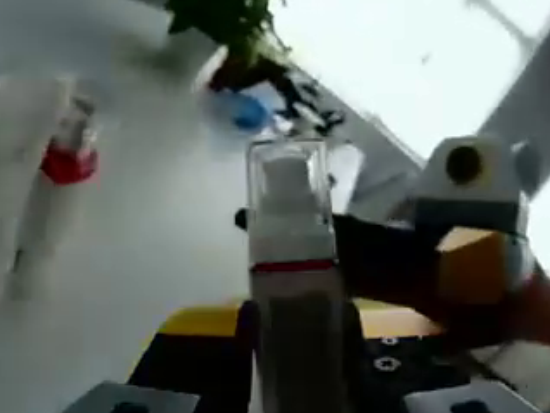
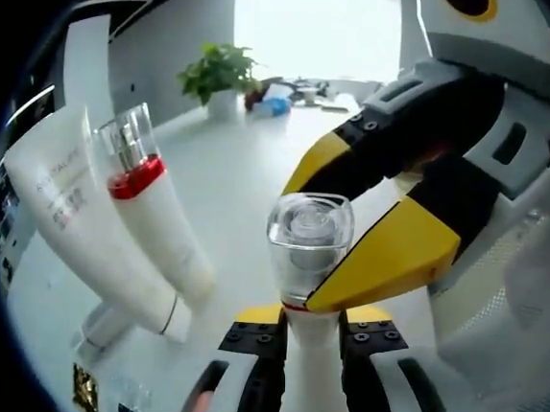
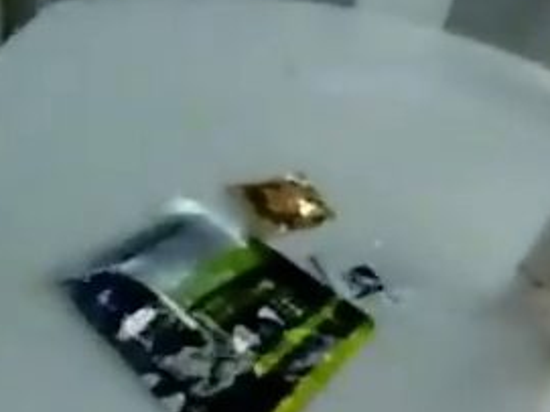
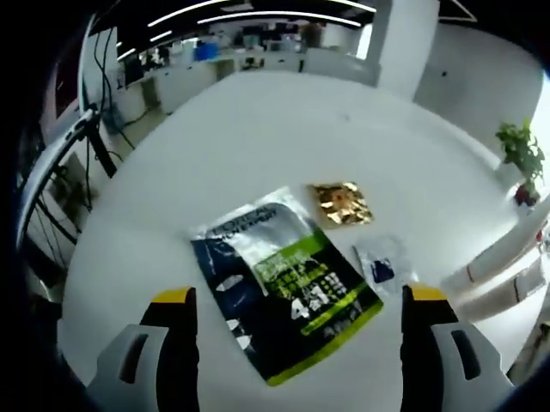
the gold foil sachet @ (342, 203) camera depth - 20.2 centimetres
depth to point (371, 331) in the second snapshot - 6.9 centimetres
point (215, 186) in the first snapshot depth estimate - 57.9 centimetres
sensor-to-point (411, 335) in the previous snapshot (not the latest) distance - 23.1 centimetres
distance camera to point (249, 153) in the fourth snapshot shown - 24.6 centimetres
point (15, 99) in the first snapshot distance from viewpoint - 12.2 centimetres
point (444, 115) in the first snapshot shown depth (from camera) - 204.7 centimetres
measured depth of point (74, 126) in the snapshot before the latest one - 36.9 centimetres
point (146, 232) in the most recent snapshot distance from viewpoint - 15.4 centimetres
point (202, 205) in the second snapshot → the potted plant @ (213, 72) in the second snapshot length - 67.1 centimetres
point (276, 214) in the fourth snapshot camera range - 18.5 centimetres
